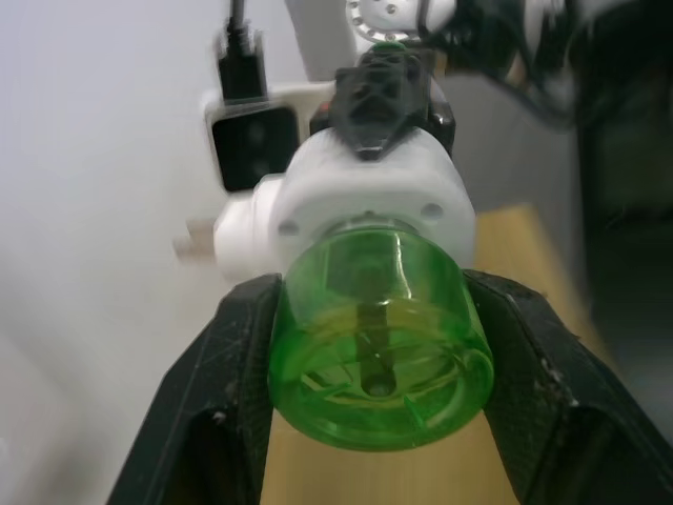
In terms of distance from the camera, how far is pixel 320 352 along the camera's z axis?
0.262 ft

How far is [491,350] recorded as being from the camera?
0.253ft

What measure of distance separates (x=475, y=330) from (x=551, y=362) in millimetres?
14

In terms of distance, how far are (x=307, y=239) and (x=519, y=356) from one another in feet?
0.19

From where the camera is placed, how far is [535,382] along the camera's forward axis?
2.52 inches

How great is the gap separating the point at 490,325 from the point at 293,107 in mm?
154

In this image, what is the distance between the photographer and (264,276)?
83 millimetres

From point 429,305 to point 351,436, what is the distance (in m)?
0.03

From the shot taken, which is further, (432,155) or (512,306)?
(432,155)

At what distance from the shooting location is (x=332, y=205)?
0.10 meters

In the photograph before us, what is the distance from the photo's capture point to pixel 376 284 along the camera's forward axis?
0.265ft

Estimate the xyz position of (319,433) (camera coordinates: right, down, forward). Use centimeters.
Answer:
(-0.4, 4.0, 8.9)

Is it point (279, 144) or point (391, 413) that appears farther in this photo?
point (279, 144)

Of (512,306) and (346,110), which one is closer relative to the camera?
(512,306)

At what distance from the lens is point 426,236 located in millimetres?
103

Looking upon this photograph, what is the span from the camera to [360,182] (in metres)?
0.10

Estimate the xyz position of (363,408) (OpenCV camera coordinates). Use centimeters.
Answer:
(0.5, 3.2, 8.5)

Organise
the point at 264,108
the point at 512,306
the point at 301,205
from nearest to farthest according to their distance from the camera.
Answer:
the point at 512,306
the point at 301,205
the point at 264,108

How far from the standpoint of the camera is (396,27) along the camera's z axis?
24.2 cm

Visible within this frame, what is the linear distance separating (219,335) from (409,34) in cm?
23.2

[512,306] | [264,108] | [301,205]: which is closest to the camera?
[512,306]

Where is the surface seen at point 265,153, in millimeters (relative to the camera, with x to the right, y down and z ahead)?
(-35, -47, 200)

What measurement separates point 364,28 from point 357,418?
232mm
